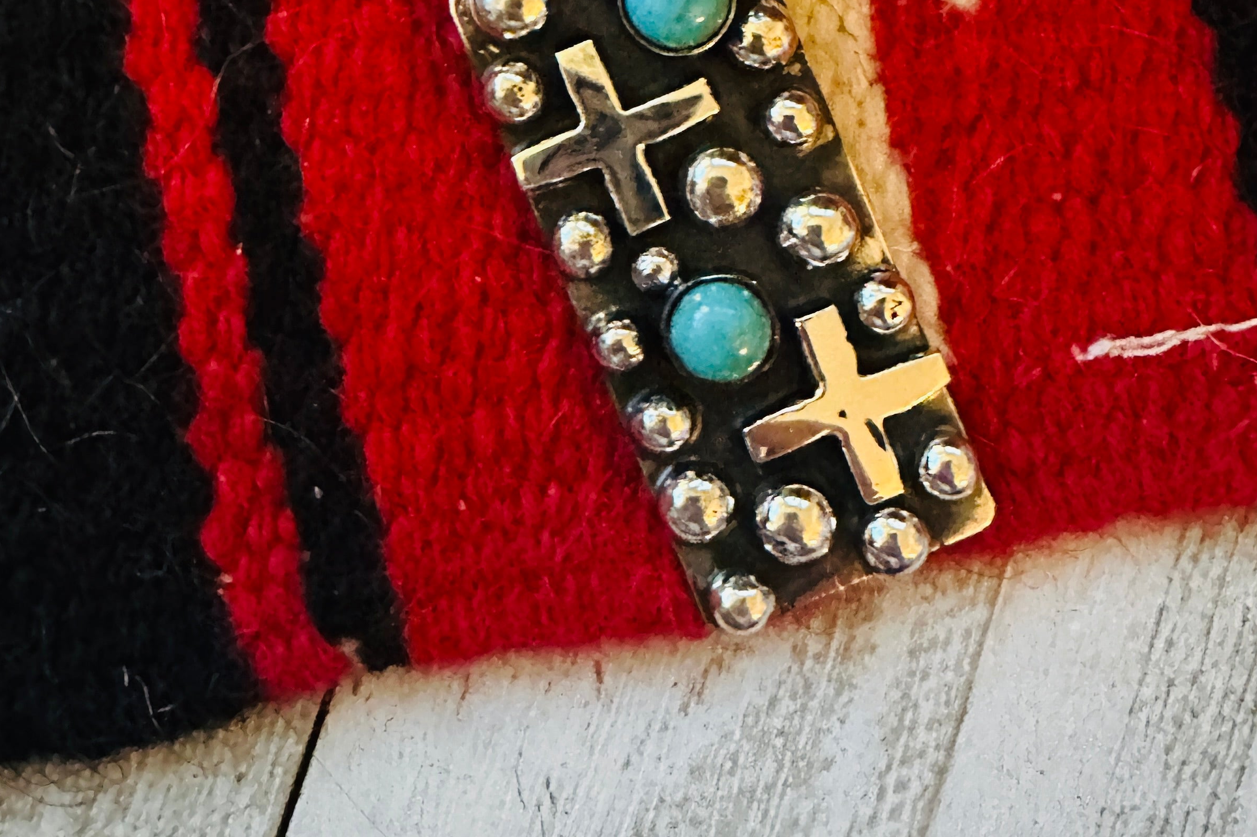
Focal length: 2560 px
the silver cross near <847, 405> grip opening: 0.014 m
the silver cross near <847, 405> camera distance: 0.168 m
